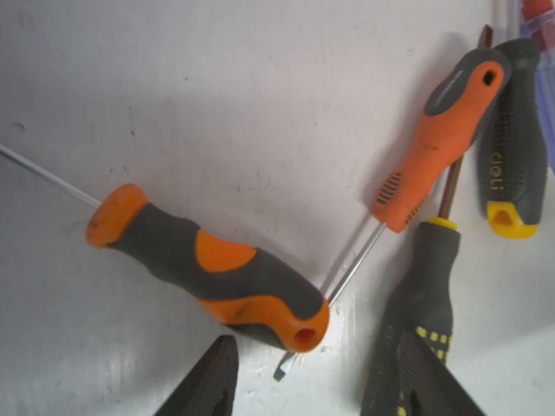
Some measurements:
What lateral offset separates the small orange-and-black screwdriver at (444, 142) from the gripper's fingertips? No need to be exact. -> right 60 mm
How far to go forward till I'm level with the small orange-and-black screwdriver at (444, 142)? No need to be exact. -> 54 mm
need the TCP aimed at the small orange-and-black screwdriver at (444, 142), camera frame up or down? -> up
